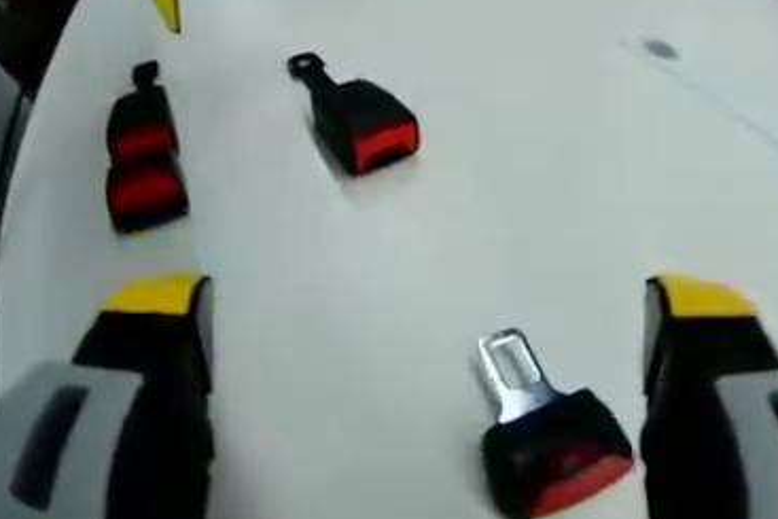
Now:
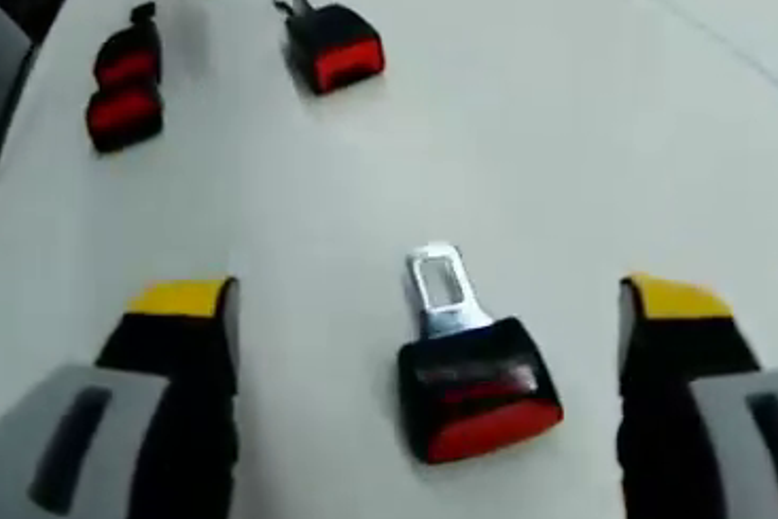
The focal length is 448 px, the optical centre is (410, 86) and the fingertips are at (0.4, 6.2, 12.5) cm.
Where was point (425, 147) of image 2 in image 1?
[469, 230]
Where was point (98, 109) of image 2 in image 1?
[118, 187]
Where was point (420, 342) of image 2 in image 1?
[503, 421]
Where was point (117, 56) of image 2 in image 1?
[130, 127]
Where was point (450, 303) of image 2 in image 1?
[523, 383]
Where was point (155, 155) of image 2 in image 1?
[186, 238]
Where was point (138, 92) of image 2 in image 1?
[160, 170]
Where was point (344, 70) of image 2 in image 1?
[381, 152]
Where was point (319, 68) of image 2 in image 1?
[356, 150]
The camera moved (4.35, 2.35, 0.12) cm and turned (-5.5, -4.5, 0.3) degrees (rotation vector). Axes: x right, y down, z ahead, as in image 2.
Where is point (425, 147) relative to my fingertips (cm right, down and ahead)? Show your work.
In image 1: (469, 230)
Lens distortion: small
Corrected for the turn = (469, 230) rotated by (5.5, 4.5, -0.3) degrees = (504, 185)
Disparity in x = 504 - 425 = 79 px
Pixels from centre = 504 - 410 = 94 px
Depth = (focal length * move right - pixels from centre * move ahead) / disparity = (448 * 4.35 - 94 * 0.12) / 79 = (1948.8 - 11.28) / 79 = 1937.52 / 79 = 24.5 cm
Right of the camera = (x - centre x) * depth / focal length = (425 - 410) * 24.5 / 448 = 0.8 cm
Down from the camera = (y - centre y) * depth / focal length = (147 - 86) * 24.5 / 448 = 3.3 cm
From the fingertips = (right, down, depth) - fingertips = (0.8, 3.3, 24.5) - (0.4, 6.2, 12.5) = (0.4, -2.9, 12.0) cm
Would closing now pinch that exact spot? no
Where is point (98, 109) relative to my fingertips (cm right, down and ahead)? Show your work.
In image 1: (118, 187)
Lens distortion: too large to triangulate
Depth ~ 22.5 cm
Right of the camera ~ -19.0 cm
Down from the camera ~ 1.4 cm
From the fingertips = (right, down, depth) - fingertips = (-19.0, 1.4, 22.5) - (0.4, 6.2, 12.5) = (-19.4, -4.8, 10.0) cm
Would closing now pinch that exact spot? no
